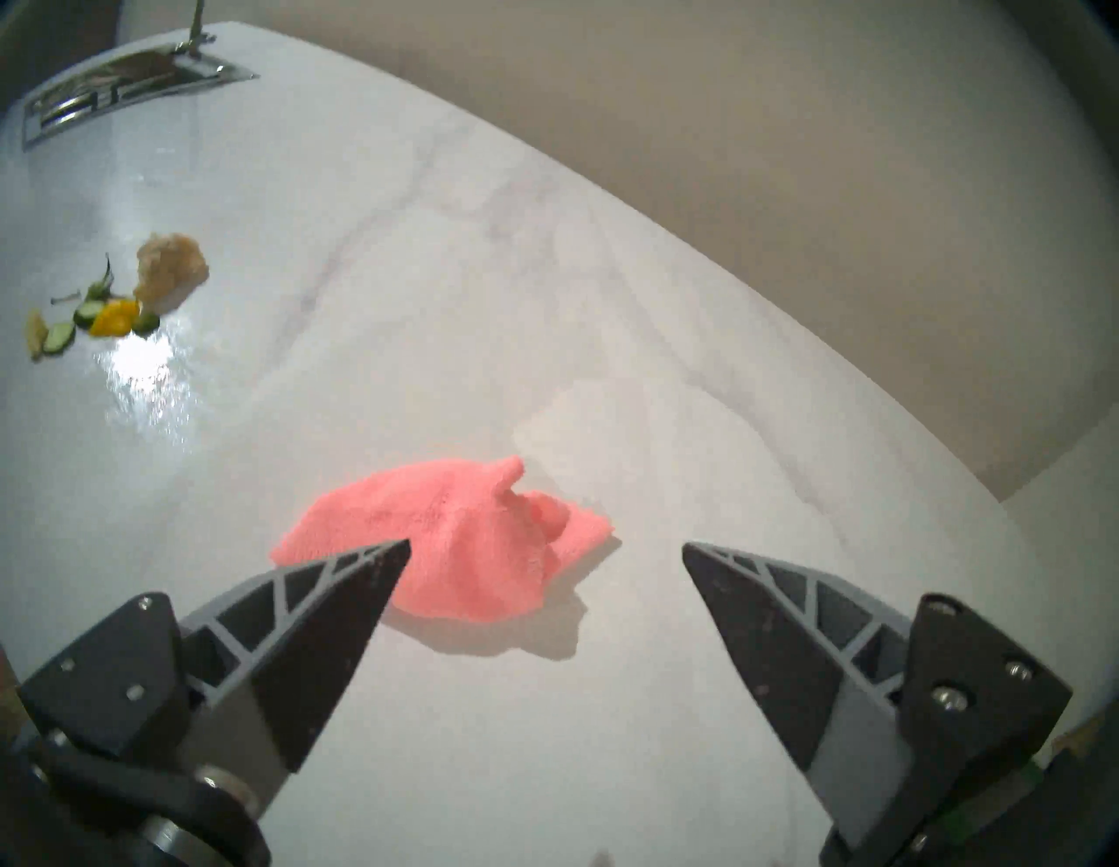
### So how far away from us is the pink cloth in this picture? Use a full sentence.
Looking through the camera, the pink cloth is about 20.7 centimeters away.

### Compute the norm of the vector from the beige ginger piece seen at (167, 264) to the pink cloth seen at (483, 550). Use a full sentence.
The Euclidean distance from the beige ginger piece seen at (167, 264) to the pink cloth seen at (483, 550) measures 31.1 centimeters.

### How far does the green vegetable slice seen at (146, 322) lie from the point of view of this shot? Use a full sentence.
Relative to the camera, the green vegetable slice seen at (146, 322) sits at a depth of 24.9 centimeters.

